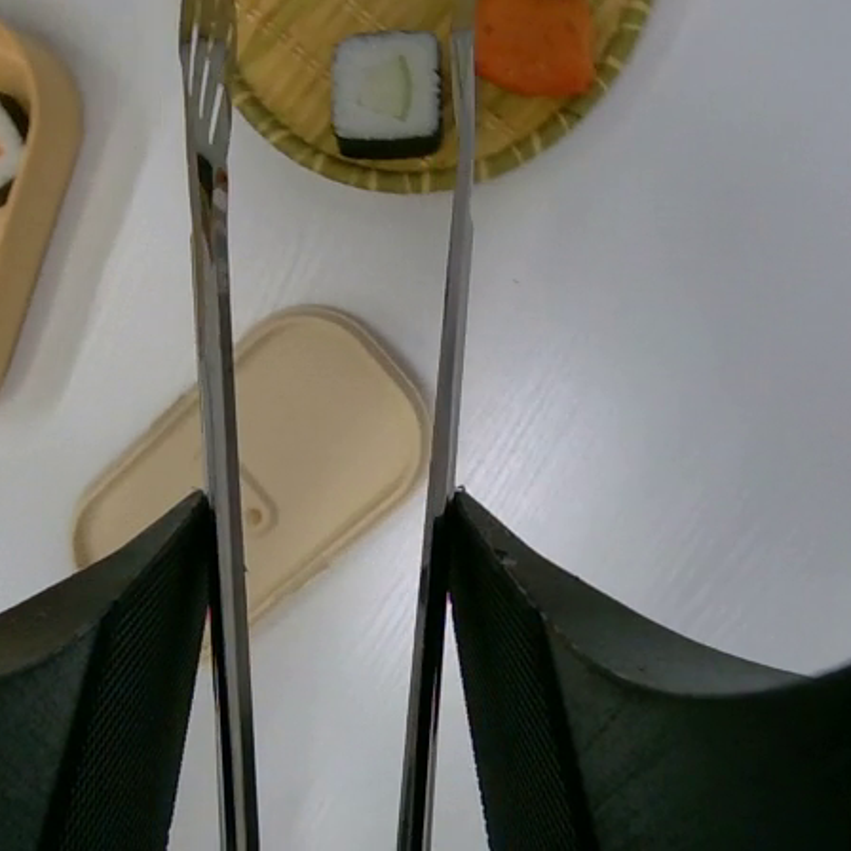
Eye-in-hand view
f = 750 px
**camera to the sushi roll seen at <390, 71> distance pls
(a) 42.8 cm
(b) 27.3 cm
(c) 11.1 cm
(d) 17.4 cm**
b

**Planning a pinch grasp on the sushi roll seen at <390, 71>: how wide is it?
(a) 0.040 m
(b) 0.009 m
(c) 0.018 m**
a

